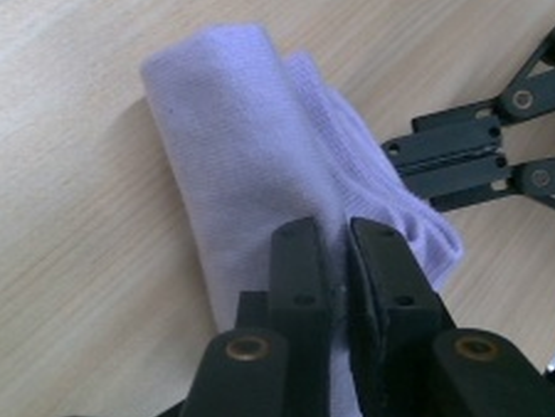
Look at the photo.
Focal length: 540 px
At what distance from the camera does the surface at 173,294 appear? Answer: Around 0.137 m.
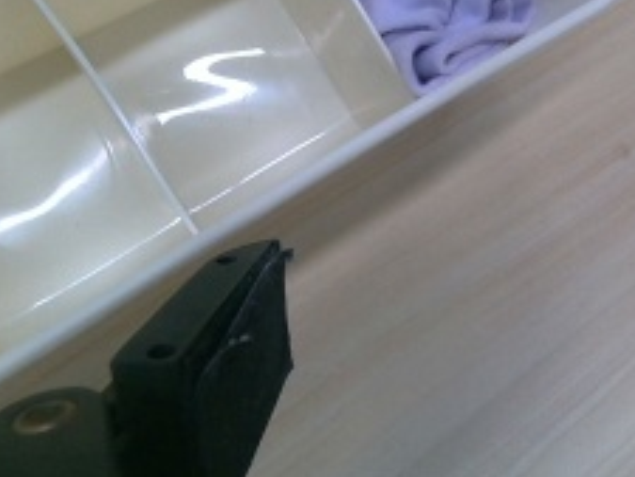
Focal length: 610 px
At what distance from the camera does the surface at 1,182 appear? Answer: Around 0.173 m.
